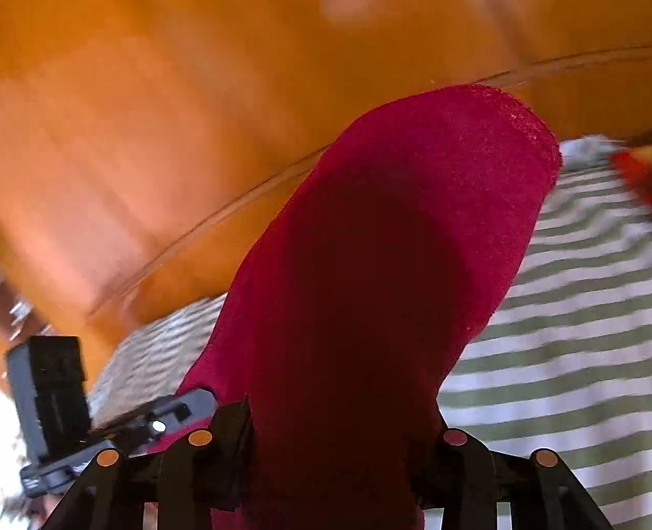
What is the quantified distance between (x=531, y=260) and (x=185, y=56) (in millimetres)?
549

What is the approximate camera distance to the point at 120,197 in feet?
1.964

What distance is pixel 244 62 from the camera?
39.9cm

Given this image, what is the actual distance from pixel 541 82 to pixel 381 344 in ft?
1.554

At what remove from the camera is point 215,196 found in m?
0.566

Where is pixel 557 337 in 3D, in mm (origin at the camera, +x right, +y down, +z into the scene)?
(167, 48, 180)

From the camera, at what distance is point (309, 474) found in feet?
0.223

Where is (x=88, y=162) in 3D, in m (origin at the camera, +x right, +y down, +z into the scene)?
(-0.530, -0.249, 0.543)

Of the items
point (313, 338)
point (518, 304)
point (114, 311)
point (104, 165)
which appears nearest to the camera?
point (313, 338)

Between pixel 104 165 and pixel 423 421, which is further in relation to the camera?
pixel 104 165

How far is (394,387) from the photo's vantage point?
0.085m

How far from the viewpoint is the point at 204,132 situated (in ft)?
1.593

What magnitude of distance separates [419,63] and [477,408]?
0.416m

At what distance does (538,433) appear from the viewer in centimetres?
14.3

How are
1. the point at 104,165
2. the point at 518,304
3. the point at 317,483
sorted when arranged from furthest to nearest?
the point at 104,165 > the point at 518,304 > the point at 317,483

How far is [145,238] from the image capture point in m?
0.664

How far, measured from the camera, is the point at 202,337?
495 mm

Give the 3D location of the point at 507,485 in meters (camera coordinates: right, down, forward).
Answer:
(0.046, 0.054, 0.056)

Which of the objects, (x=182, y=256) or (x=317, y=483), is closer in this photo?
(x=317, y=483)

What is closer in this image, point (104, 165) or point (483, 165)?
point (483, 165)

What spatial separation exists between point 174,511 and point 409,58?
48.1cm

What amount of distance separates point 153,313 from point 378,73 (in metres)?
0.848

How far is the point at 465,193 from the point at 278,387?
10.8cm
